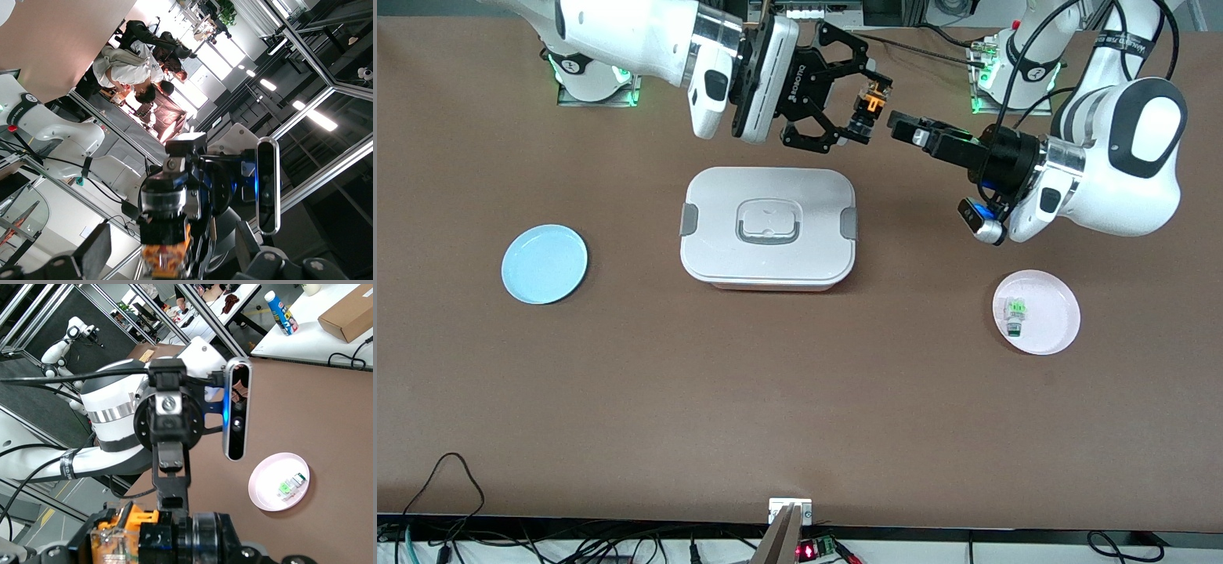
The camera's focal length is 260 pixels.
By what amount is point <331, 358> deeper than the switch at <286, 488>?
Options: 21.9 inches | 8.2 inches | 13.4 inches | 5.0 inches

8.2 inches

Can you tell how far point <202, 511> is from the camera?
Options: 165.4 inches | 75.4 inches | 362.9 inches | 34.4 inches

34.4 inches

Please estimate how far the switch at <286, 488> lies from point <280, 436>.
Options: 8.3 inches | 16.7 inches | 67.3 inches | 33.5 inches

8.3 inches

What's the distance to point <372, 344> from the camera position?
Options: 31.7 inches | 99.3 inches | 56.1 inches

31.7 inches

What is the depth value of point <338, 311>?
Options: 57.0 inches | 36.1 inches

36.1 inches

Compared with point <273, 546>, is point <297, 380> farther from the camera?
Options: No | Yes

Yes

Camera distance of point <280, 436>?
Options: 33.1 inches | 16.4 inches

33.1 inches

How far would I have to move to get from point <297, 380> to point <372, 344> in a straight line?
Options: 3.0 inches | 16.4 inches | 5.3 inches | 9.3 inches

9.3 inches

